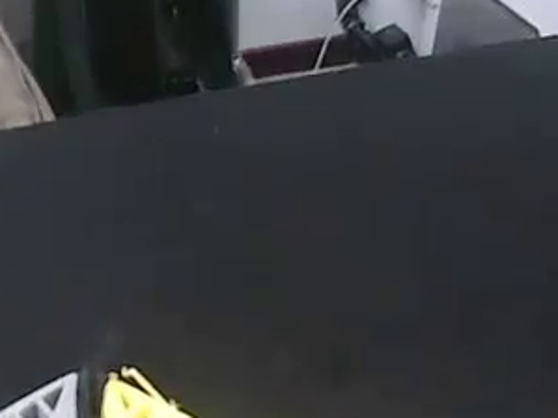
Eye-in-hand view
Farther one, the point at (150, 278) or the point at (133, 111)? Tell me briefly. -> That's the point at (133, 111).
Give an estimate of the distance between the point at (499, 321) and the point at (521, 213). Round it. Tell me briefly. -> Best guess: 7 cm.
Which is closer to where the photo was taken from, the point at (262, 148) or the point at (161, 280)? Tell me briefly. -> The closer one is the point at (161, 280).
